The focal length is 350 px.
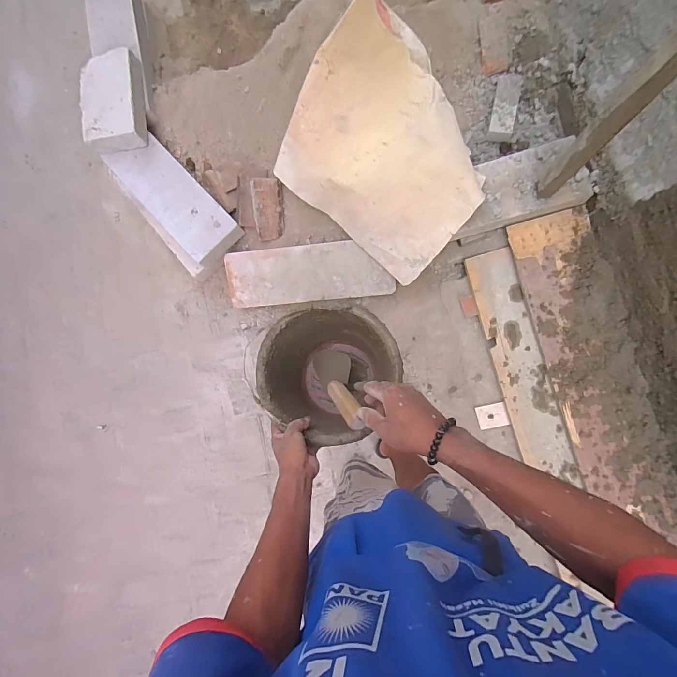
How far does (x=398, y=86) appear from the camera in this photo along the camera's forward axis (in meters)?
0.96

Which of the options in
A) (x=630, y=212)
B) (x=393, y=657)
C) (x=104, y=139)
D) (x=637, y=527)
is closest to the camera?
(x=393, y=657)

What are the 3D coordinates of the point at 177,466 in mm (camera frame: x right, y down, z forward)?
(-557, 445, 1223)

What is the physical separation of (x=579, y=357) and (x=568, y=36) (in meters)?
0.93

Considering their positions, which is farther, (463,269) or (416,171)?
(463,269)

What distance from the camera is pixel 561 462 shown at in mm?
1057

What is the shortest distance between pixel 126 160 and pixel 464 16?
46.70 inches

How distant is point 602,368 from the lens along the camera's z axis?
40.65 inches

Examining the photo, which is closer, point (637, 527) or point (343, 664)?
point (343, 664)

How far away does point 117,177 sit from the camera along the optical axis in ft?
3.94

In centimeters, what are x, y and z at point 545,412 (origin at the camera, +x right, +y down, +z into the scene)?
(63.4, 22.7, 107.9)

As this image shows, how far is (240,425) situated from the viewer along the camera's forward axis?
120.7 cm

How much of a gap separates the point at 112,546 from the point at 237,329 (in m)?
0.86

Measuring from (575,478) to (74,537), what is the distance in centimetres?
165.5

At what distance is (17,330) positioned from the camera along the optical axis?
1.23 metres

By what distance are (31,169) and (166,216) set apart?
62.0 centimetres

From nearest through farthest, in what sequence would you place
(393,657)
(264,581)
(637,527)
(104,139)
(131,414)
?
(393,657) < (637,527) < (264,581) < (104,139) < (131,414)

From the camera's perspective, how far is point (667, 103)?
79.0cm

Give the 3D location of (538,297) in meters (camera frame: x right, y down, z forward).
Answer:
(0.611, -0.125, 1.077)

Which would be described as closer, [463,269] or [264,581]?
[264,581]

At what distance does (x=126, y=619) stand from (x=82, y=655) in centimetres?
15.5

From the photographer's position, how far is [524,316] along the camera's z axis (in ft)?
3.62

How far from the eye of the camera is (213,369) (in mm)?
1248
